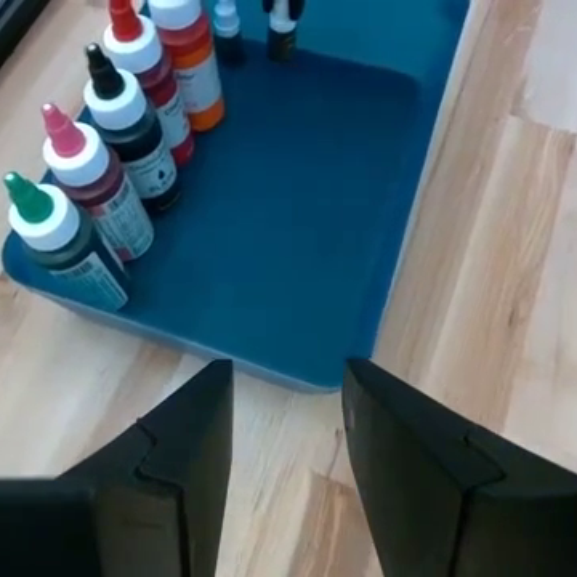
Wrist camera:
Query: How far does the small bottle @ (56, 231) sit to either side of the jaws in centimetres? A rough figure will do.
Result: left by 9
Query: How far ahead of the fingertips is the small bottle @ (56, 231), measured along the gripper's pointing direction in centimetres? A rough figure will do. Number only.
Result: 13
